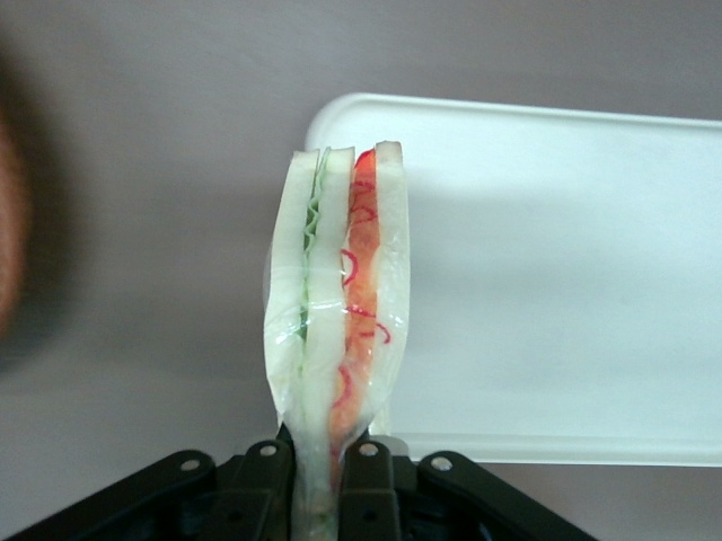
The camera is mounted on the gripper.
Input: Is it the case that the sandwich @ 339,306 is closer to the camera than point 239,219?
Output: Yep
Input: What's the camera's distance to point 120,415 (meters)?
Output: Approximately 0.331 m
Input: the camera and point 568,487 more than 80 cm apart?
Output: Nope
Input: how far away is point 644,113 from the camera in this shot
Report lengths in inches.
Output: Approximately 10.7 in
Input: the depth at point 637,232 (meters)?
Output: Approximately 0.297 m
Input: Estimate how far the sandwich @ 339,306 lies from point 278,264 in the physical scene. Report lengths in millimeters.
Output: Approximately 26 mm
